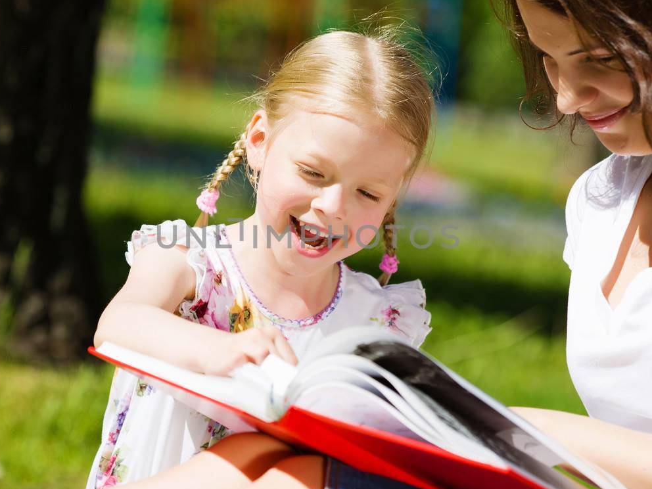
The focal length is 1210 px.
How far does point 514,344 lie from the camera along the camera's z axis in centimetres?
530

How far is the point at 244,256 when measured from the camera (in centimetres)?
229

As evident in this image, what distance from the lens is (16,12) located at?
402 cm

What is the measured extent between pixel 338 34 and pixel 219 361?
863 mm

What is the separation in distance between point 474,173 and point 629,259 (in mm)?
13123

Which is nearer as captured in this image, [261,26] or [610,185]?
[610,185]

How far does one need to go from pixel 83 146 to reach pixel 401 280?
2201 millimetres

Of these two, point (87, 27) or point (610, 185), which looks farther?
point (87, 27)

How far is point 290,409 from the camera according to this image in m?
1.48

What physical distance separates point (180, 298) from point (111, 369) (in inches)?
76.8

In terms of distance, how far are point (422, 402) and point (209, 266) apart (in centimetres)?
81

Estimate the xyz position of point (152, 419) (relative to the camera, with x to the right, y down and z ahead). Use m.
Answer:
(-0.29, 0.30, 2.05)

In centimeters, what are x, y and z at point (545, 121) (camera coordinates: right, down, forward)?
(49, -28, 273)

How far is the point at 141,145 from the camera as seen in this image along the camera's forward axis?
452 inches

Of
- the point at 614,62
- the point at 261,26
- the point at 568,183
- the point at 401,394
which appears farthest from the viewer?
the point at 261,26

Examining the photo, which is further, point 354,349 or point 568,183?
point 568,183

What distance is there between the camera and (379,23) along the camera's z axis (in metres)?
2.51

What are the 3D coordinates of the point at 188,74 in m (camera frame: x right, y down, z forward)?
(-2.12, -2.63, 18.65)

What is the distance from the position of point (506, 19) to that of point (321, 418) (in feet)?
3.41

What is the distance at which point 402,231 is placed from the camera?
733 centimetres

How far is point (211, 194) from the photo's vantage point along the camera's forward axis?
2318mm

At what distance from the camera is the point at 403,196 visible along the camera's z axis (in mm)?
2491

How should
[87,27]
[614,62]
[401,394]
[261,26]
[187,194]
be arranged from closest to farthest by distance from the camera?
[401,394], [614,62], [87,27], [187,194], [261,26]
